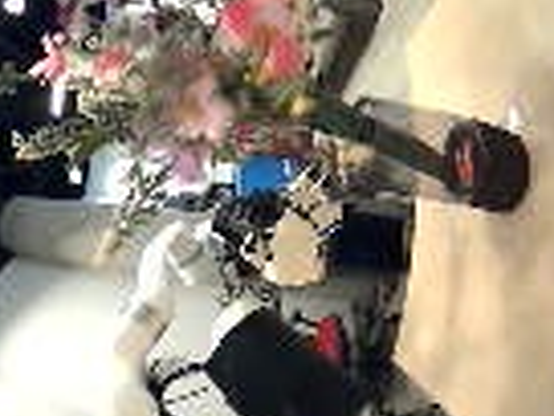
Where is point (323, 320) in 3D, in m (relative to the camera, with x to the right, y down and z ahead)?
(0.352, 0.736, 2.114)

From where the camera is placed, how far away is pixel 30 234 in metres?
2.32

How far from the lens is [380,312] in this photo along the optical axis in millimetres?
2401

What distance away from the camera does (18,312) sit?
1977mm

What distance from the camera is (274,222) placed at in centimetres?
50.2

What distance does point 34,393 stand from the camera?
1.46 meters

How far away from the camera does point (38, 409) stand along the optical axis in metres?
1.34

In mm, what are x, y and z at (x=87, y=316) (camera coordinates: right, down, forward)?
(-1541, 925, 2153)

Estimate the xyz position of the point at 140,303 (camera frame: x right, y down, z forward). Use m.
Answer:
(-0.236, 0.174, 0.500)

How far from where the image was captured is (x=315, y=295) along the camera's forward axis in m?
2.86

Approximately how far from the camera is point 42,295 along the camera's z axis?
220.7 centimetres

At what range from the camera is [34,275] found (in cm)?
238.8
